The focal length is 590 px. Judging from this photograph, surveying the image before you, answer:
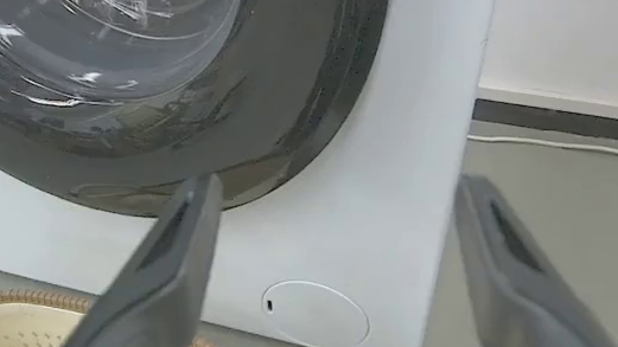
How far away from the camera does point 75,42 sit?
20.06 inches

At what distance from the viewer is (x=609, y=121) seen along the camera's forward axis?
930mm

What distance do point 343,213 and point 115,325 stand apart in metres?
0.421

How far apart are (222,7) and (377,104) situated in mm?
139

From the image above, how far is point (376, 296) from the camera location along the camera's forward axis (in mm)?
551

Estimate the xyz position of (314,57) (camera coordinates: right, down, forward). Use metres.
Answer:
(0.003, -0.072, 0.355)

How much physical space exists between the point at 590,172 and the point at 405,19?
66.0 cm

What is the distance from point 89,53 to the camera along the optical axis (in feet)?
1.664

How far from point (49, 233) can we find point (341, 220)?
34.0 cm

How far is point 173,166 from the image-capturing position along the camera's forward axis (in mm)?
451

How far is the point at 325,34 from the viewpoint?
1.129 feet

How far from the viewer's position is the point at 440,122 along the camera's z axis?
409 mm

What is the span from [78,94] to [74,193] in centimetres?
8.9

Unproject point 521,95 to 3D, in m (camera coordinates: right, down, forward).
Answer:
(0.350, -0.130, 0.947)

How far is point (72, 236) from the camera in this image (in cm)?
62.7

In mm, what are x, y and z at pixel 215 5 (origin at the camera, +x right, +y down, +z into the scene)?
(-71, -128, 438)

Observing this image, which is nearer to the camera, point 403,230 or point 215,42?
point 215,42

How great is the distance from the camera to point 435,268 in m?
0.507

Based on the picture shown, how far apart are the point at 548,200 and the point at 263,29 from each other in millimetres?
641
